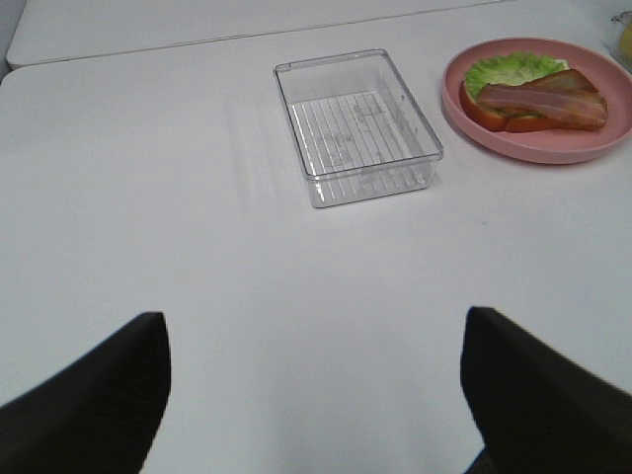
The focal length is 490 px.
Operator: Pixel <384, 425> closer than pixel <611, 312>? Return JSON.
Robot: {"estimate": true}
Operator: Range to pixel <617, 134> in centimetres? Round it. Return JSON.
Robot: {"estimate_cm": 52}
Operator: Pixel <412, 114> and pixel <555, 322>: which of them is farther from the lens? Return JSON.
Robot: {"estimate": "pixel <412, 114>"}
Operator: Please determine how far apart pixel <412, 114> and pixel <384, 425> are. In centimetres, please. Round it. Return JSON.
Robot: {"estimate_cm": 30}
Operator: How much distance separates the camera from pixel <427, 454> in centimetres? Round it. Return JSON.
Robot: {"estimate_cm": 33}
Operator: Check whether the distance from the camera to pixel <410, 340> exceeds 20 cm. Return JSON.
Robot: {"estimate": true}
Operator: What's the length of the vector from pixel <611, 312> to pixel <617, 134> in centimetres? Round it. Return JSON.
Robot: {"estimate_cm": 22}
